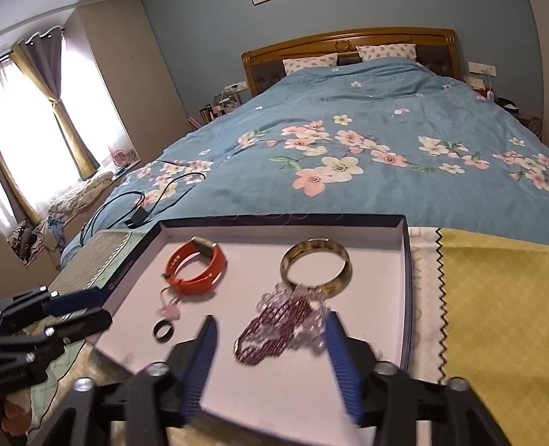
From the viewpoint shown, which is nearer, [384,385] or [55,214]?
[384,385]

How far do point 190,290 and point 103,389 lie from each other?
178mm

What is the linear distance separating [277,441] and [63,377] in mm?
259

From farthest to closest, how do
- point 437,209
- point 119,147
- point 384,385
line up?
point 119,147 > point 437,209 > point 384,385

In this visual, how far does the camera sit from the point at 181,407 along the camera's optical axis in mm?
56

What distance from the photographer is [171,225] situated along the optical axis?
0.33m

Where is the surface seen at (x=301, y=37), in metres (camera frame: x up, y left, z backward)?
(1.587, -0.230, -1.776)

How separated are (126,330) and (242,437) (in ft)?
0.56

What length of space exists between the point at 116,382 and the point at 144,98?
2.74 m

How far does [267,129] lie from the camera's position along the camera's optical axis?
81.3 centimetres

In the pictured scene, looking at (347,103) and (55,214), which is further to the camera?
(55,214)

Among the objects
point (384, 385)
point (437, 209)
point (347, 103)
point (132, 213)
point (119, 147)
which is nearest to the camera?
point (384, 385)

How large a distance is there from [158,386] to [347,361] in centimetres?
6.5

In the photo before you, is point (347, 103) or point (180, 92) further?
point (180, 92)

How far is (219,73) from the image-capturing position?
7.423 feet

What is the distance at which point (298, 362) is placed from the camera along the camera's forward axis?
0.521 ft

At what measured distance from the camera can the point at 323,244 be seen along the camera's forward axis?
242 mm

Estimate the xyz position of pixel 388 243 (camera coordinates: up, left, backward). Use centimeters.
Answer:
(-1.7, -10.4, -22.0)

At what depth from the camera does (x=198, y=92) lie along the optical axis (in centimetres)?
248.6

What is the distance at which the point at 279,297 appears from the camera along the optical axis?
19.7 centimetres

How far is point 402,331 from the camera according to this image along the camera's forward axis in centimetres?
15.1

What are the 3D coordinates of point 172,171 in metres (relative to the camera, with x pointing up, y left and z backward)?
(0.212, 0.401, -0.968)

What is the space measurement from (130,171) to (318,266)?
2.48 meters
